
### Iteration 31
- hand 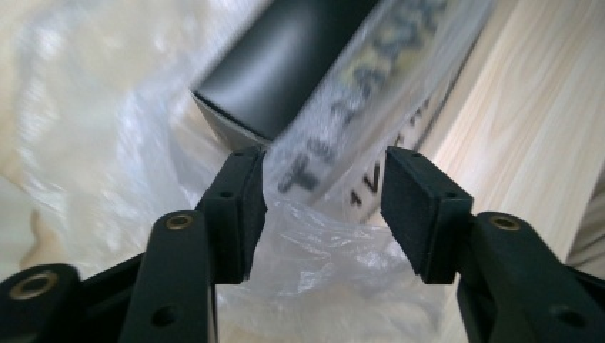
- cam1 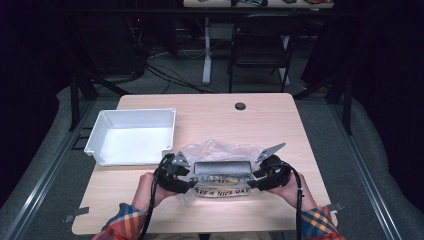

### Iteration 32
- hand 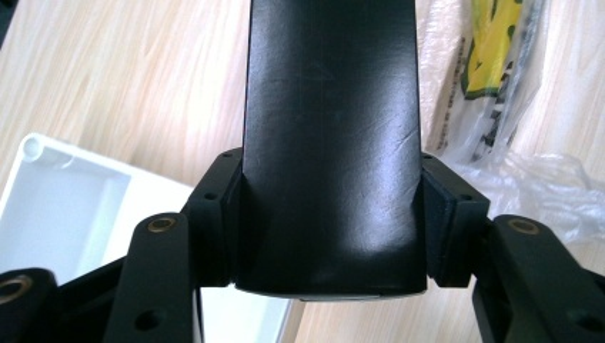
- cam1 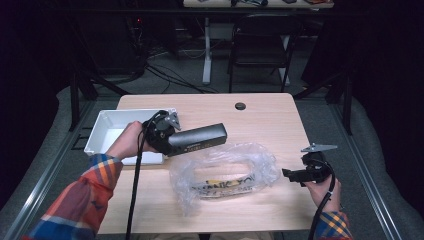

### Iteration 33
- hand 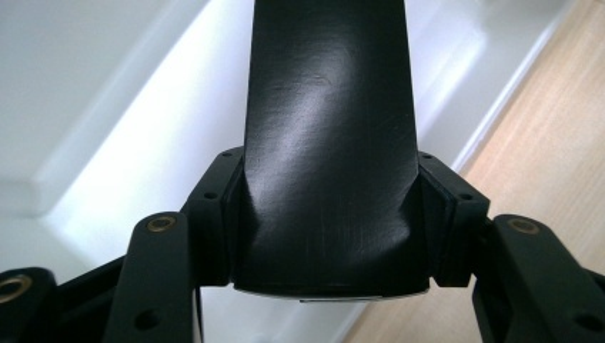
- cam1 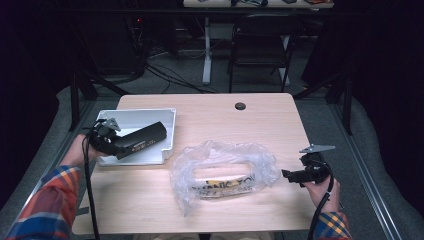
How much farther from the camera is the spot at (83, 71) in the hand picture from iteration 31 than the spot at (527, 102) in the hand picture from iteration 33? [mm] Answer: 27 mm
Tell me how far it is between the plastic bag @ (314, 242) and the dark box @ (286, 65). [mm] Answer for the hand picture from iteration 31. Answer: about 93 mm
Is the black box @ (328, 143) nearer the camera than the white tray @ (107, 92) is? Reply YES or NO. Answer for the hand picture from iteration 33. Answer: YES
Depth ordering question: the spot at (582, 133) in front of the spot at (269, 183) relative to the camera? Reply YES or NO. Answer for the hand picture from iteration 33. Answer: NO
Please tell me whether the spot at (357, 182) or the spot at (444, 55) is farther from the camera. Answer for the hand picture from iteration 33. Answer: the spot at (444, 55)
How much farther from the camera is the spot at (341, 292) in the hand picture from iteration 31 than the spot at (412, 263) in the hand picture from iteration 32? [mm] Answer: 78 mm
